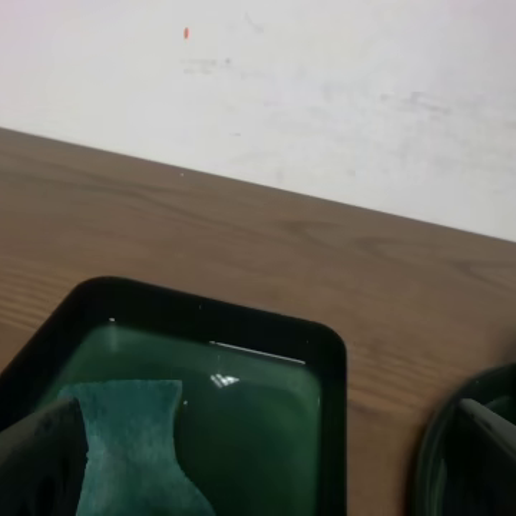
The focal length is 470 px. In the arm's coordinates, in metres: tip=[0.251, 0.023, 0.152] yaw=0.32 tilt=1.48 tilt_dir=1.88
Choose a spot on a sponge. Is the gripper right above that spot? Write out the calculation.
Sponge: pixel (135, 445)
Where the gripper would land: below the picture
Error right in the picture ≈ -0.047 m
Error up in the picture ≈ 0.106 m
Picture right, in the arm's axes = (cos(yaw), sin(yaw)) = (cos(0.32), sin(0.32)) = (0.949, 0.315)
Picture up, in the arm's axes = (-sin(yaw), cos(yaw)) = (-0.315, 0.949)
Move = error right × picture right + error up × picture up = -0.047 × (0.949, 0.315) + 0.106 × (-0.315, 0.949) = (-0.078, 0.086) m
Goal = tip + move = (0.251, 0.023) + (-0.078, 0.086) = (0.173, 0.109) m
Distance to move = √((-0.078)² + 0.086²) = 0.116 m
Lined up (within 0.02 m)? 0.116 ≥ 0.02, so no
